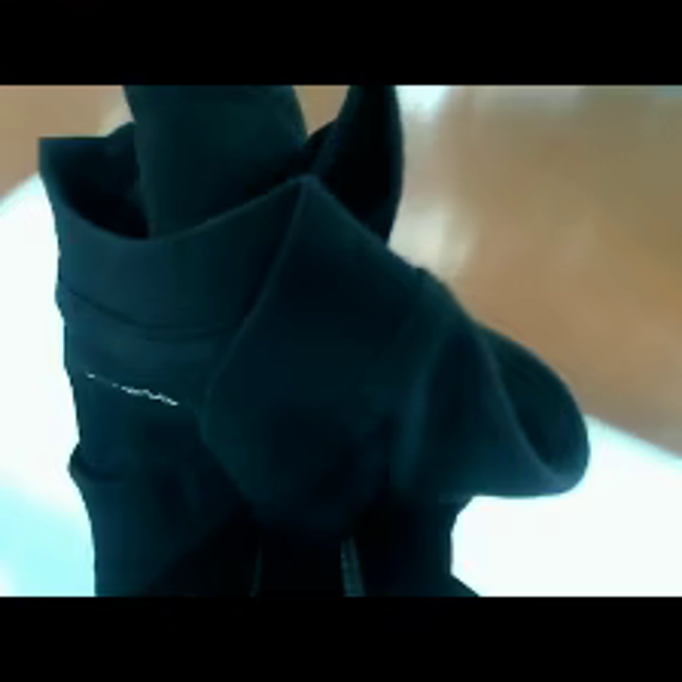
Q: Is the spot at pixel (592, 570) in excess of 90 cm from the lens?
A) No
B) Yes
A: A
